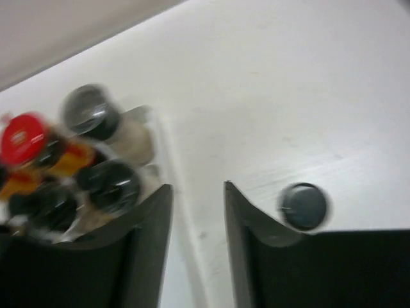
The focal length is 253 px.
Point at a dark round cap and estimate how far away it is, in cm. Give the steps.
Location: (304, 205)
Opposite edges: (278, 207), (328, 207)
Apparent size = 328 - 278 = 50 px
True size: about 4.0 cm
Depth = focal length * true size / apparent size = 253 * 4.0 / 50 = 20.2 cm
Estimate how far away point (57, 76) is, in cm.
51.8
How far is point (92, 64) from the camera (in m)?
0.500
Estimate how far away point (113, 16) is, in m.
0.502
